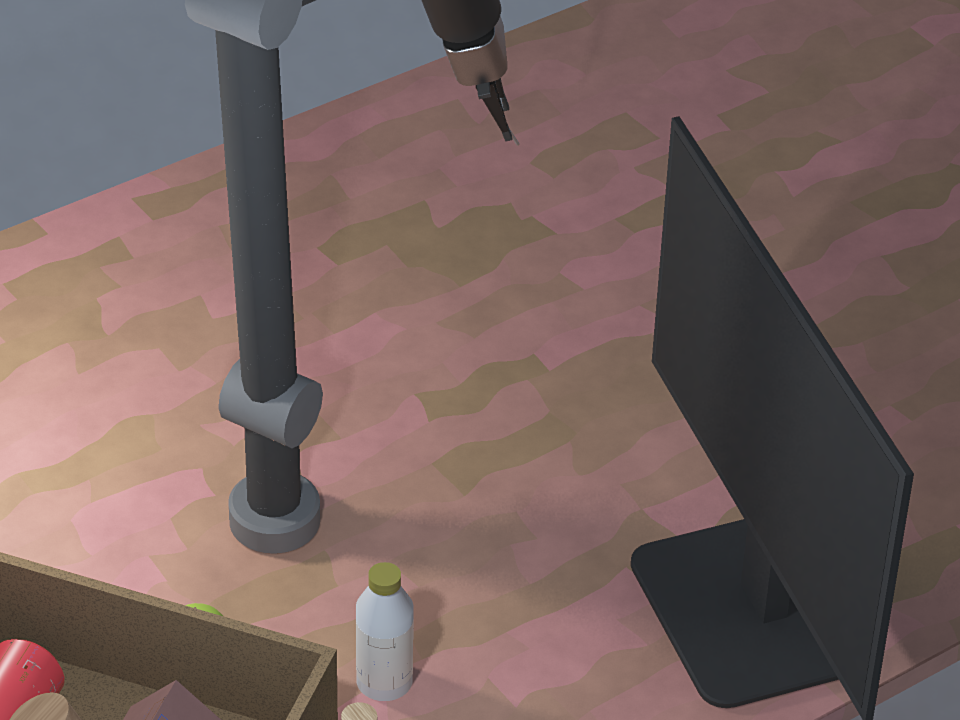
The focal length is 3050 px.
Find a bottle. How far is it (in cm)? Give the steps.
Pixel: (384, 635)
Edge pixels: (356, 631), (412, 631)
Size in the image = 412 - 356 = 56 px
Real size ≈ 5.2 cm
Distance = focal length * real size / size in the image = 3050 * 5.2 / 56 = 283.2 cm
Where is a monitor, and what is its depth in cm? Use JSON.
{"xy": [772, 465], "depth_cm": 278.2}
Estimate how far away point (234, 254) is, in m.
2.763
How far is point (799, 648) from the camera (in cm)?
290.5
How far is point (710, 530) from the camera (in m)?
3.019
